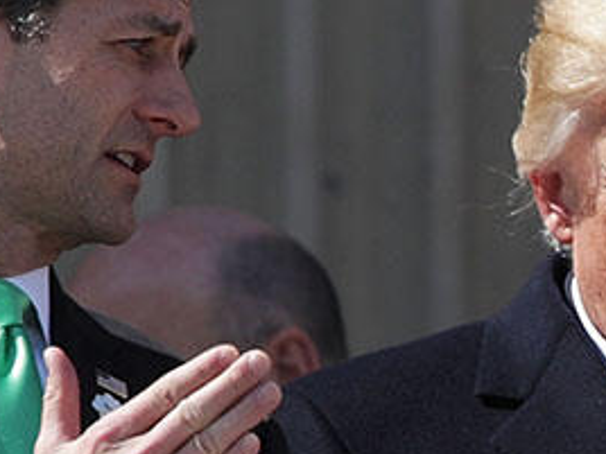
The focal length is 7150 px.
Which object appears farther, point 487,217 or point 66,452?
point 487,217

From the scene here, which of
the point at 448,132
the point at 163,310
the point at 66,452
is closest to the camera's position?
the point at 66,452

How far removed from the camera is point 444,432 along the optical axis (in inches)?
368

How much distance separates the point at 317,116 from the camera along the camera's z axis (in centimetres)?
1637

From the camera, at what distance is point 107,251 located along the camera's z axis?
1369 centimetres

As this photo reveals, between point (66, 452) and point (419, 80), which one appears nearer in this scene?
point (66, 452)

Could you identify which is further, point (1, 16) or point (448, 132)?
point (448, 132)

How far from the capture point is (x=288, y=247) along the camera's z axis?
43.7ft

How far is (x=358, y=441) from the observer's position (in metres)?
9.31

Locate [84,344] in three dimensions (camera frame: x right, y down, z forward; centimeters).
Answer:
(-27, 15, 890)

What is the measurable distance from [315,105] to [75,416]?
841 centimetres

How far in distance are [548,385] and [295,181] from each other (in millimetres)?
6921

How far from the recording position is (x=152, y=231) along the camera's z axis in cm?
1350

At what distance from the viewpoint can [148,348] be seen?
919cm

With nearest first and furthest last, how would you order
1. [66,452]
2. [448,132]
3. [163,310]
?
1. [66,452]
2. [163,310]
3. [448,132]

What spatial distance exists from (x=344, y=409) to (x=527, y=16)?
24.7 ft

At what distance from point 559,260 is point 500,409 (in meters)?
0.44

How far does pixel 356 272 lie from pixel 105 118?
305 inches

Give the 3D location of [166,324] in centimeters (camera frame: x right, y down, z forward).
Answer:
(-25, 18, 1309)

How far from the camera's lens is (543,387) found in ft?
30.7

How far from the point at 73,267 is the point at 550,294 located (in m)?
6.16

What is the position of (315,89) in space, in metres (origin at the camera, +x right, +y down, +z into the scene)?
(0.03, -0.32, 16.34)

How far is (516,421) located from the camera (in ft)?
30.6
